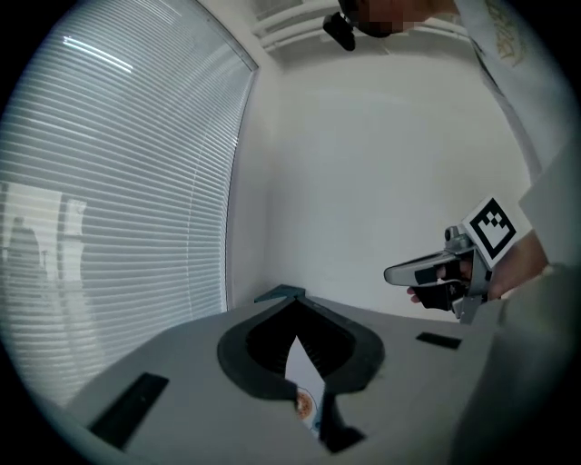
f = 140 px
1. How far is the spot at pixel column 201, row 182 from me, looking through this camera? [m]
0.464 meters.
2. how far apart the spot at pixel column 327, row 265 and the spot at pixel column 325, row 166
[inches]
20.5 inches.
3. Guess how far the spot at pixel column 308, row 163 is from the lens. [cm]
73.4 centimeters.
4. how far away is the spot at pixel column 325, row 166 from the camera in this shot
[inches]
27.2 inches.
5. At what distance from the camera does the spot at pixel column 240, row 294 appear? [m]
0.582 meters.
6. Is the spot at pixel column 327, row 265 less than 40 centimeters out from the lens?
No.
